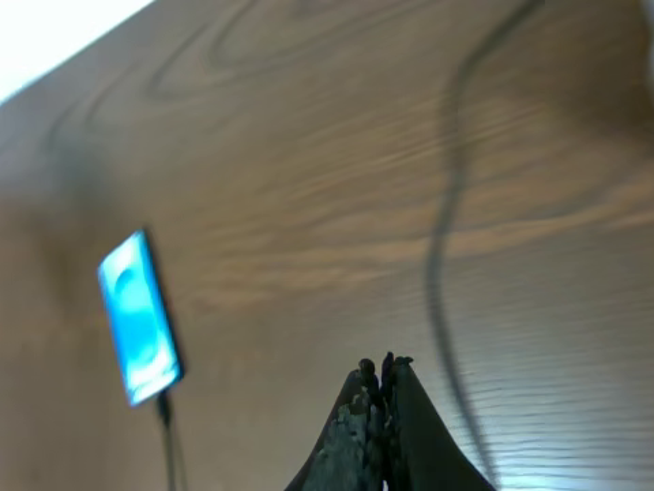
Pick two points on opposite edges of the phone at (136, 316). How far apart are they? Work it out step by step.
Actual span ≈ 15.4 cm
Opposite edges: (118, 247), (157, 394)
Apparent span = √((157 - 118)² + (394 - 247)²) = 152 px
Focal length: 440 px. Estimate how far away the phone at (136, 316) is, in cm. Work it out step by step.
Depth = focal length · actual span / apparent span = 440 · 15.4 / 152 = 44.6 cm
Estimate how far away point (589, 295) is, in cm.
26.5
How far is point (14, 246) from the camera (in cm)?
56.3
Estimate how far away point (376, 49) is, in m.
0.350
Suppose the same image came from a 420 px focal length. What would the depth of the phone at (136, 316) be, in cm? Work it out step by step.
Depth = focal length · actual span / apparent span = 420 · 15.4 / 152 = 42.6 cm
